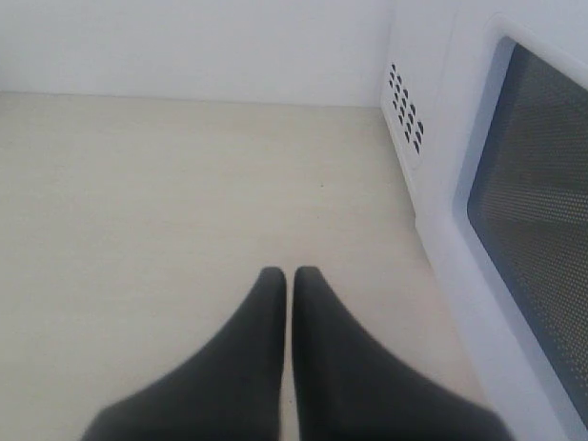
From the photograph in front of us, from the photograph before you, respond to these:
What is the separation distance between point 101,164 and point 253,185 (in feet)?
0.567

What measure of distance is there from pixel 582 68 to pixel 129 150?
1.525 feet

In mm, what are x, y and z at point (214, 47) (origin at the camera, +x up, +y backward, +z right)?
(224, -597, -102)

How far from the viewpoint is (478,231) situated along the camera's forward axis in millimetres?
314

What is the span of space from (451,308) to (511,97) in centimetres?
16.1

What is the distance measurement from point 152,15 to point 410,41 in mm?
322

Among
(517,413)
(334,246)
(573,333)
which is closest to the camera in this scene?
(573,333)

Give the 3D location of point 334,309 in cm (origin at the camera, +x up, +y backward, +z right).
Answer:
(-1.8, -9.4, 0.8)

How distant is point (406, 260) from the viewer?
40.1 centimetres

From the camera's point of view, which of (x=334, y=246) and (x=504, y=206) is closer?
(x=504, y=206)

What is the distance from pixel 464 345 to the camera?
1.078 feet

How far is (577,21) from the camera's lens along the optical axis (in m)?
0.196

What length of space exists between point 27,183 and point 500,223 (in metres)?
0.445

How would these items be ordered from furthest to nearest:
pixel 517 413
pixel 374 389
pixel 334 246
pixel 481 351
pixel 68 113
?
pixel 68 113 → pixel 334 246 → pixel 481 351 → pixel 517 413 → pixel 374 389

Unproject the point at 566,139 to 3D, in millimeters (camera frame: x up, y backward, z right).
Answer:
(38, -218, 126)

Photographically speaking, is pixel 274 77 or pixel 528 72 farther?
pixel 274 77

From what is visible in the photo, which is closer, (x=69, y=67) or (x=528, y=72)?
(x=528, y=72)

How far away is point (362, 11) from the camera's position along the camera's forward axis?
0.557m

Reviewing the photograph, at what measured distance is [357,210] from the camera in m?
0.455

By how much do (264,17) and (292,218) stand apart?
281 millimetres

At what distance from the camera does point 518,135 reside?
0.854ft

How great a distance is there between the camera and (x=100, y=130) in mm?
579

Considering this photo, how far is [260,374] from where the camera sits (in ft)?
0.227
